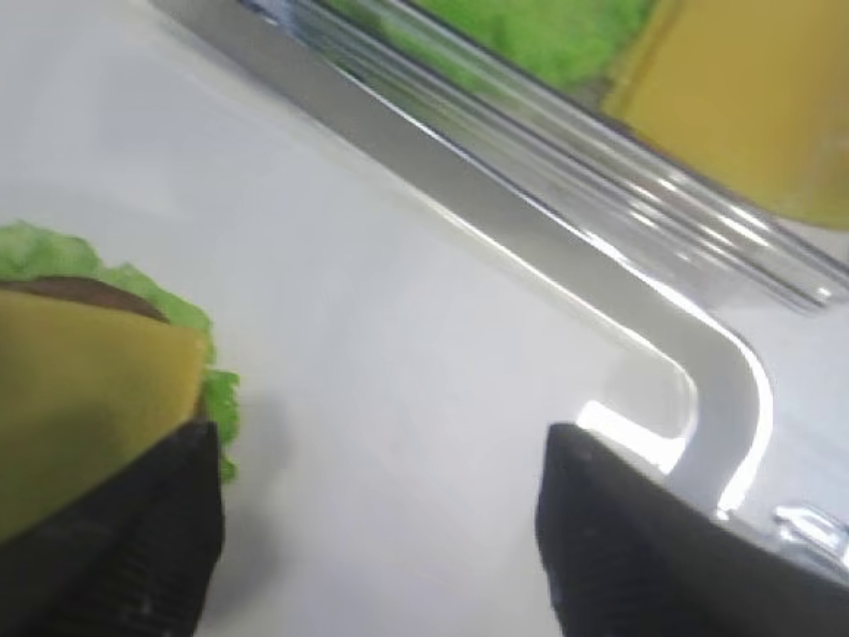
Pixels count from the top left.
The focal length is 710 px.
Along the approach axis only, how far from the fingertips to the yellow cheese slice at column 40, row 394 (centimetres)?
The yellow cheese slice at column 40, row 394 is 5.5 cm ahead.

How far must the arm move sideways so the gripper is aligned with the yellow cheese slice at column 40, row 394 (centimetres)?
I'd say 8.4 cm left.

